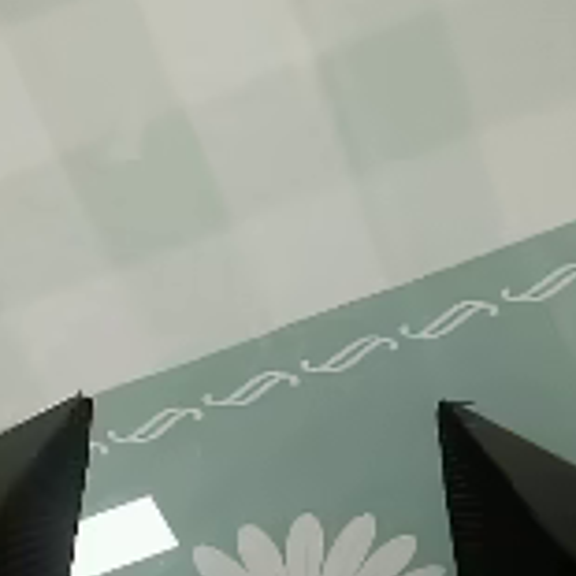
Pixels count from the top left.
If I'm looking through this camera, how far away is point [551, 172]? Tell me briefly.
In this image, the depth of point [551, 172] is roughly 27.8 cm.

From the camera's point of view, is point [113, 161] more than 20 cm away?
Yep

How far away does point [321, 425] sit from the point where this was shot? Tell me briefly.
Along the camera's viewing axis, point [321, 425] is 31.0 cm out.

From the camera's point of view, is point [340, 559] more than 20 cm away?
Yep

What distance separates point [42, 403] from the camera? Tell me briefly.
The distance from the camera to point [42, 403] is 29.7 cm.

Estimate depth: point [224, 169]. Tell me briefly.
Point [224, 169] appears at a camera distance of 26.9 cm.

Tell me if point [499, 314] is beyond 40 cm from the camera.
Nope

